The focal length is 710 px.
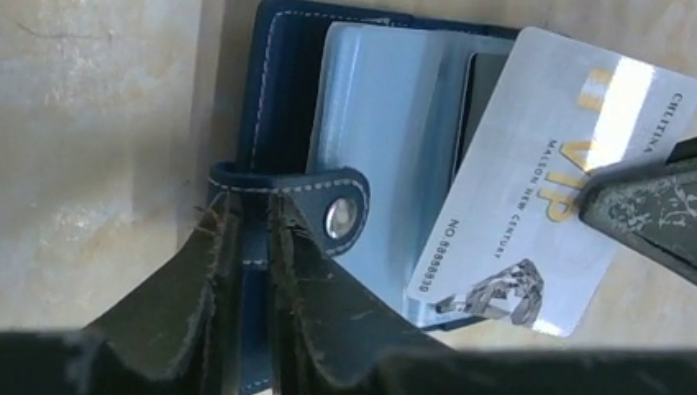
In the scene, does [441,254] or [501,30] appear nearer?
[441,254]

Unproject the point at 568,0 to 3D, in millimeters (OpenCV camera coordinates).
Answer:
(80, -73, 268)

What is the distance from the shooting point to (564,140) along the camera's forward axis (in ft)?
0.66

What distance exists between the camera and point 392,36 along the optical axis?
0.18m

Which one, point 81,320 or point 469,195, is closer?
point 81,320

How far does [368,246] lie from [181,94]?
6.9 centimetres

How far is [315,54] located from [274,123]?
0.02m

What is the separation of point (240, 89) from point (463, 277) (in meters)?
0.09

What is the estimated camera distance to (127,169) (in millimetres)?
159

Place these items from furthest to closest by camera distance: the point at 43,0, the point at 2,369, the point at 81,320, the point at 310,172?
the point at 310,172 → the point at 43,0 → the point at 81,320 → the point at 2,369

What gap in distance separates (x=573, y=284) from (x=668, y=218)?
32mm

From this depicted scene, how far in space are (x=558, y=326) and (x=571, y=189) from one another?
0.150ft

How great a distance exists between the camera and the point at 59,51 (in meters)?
0.14

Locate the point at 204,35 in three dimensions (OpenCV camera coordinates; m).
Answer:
(-0.034, -0.039, 0.163)

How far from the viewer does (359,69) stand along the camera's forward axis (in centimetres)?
17.3

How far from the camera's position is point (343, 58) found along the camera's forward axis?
0.17 metres

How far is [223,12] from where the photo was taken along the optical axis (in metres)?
0.17

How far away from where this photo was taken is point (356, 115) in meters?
0.18

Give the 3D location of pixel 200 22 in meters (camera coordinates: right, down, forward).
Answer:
(-0.035, -0.041, 0.161)

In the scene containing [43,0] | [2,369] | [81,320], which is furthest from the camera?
[43,0]

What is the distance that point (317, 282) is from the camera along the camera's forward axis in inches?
3.97

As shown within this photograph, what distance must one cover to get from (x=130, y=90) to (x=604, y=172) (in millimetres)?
131

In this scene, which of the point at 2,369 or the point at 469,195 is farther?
the point at 469,195
